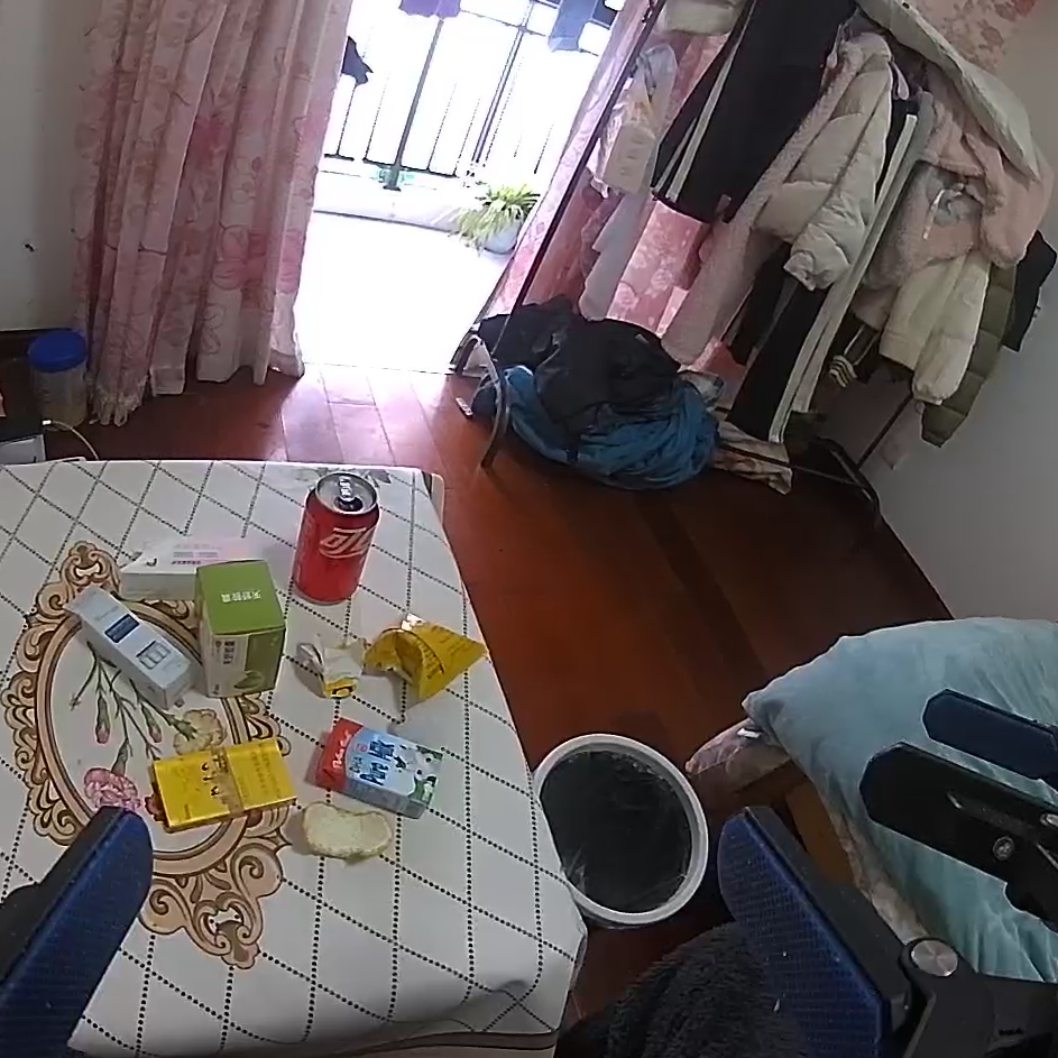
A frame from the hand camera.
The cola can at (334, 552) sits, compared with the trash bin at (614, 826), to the left in the photo.
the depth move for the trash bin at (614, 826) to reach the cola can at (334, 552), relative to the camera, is closer
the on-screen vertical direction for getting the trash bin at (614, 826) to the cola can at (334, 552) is up
